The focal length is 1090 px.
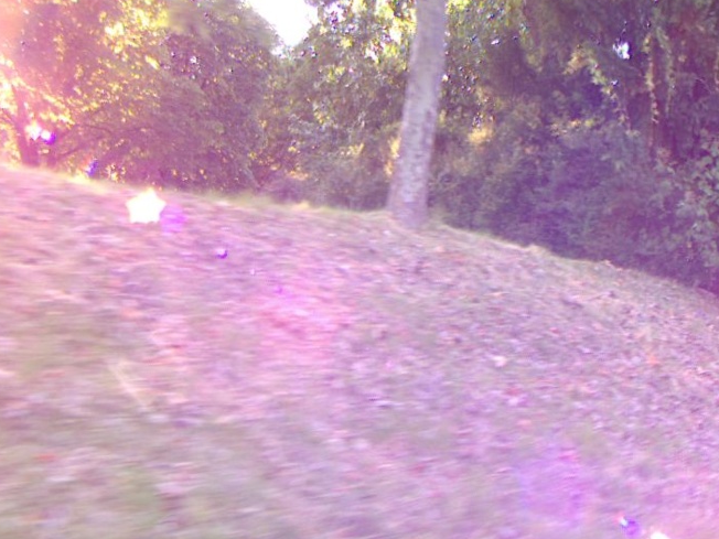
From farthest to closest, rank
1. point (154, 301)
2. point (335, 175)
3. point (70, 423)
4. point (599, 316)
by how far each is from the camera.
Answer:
point (335, 175)
point (599, 316)
point (154, 301)
point (70, 423)

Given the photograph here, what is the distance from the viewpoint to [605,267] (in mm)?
13244

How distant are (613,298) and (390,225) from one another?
2.53m

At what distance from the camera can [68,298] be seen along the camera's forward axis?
713 cm

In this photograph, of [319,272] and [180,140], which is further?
[180,140]

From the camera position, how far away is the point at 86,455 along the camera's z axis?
5365 mm

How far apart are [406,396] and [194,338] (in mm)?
1491

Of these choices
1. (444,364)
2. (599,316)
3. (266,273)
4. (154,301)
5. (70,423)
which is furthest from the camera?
(599,316)

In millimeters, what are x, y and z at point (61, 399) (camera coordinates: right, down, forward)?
(-1611, 677, 5852)

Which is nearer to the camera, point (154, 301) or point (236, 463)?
point (236, 463)

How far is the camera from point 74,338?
21.6ft

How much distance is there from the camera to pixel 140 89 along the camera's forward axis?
34.5 metres

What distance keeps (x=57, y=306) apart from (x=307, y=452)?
195cm

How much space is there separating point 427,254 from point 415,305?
1.56 m

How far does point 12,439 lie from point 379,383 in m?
2.91

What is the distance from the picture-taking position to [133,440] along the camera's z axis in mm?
5746

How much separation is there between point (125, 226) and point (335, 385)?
2388 mm

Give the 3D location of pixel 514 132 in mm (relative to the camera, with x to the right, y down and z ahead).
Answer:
(2333, -1984, 16673)

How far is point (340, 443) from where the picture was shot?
21.2ft

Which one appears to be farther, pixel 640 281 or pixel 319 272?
pixel 640 281

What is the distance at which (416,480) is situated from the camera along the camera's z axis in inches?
250

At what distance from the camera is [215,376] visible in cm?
690

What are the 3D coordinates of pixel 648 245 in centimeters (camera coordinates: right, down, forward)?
(378, -30, 1447)
